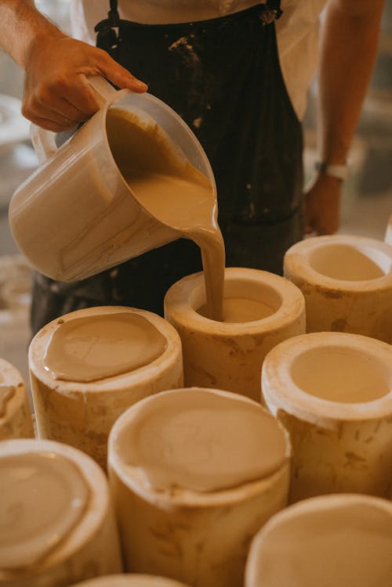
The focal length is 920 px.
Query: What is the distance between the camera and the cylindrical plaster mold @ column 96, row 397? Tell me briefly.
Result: The depth is 80.5 cm.
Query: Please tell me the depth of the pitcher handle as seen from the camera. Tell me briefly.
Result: 97.4 cm or so.
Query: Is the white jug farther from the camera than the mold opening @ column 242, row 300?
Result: No.
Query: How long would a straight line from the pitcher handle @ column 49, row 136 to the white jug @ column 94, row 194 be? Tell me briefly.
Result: It's about 14.8 cm.
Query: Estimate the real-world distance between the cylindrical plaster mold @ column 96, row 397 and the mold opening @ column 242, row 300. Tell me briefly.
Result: Estimated: 26.8 cm.
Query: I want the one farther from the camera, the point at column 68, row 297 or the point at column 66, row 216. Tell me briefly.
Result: My answer is the point at column 68, row 297.
